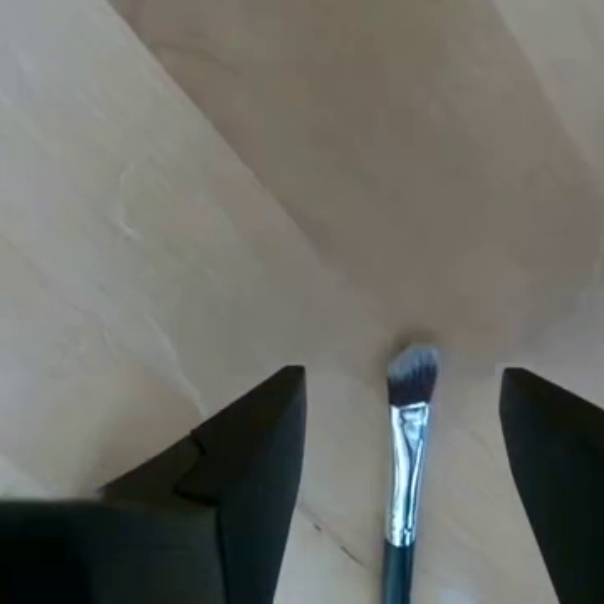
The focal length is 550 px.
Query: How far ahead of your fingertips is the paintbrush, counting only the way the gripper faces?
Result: about 7mm
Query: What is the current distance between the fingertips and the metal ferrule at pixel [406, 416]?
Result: about 13mm
